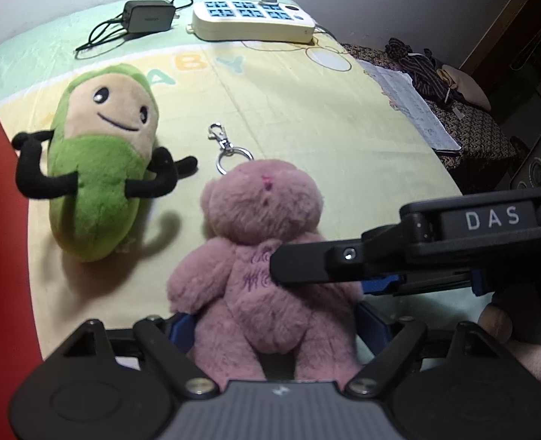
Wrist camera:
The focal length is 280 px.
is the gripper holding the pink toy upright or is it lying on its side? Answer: The pink toy is upright, with its head toward the top of the view.
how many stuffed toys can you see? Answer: two
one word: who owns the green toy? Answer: Can't tell
Looking at this photo, is the pink plush bear at (259, 256) or the point at (325, 62) farther from where the picture was taken? Format: JSON Answer: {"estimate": "point at (325, 62)"}
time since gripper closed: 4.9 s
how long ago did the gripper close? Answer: The gripper closed 4.9 s ago.
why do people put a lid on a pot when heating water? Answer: A lid traps heat and steam, so the water boils faster.
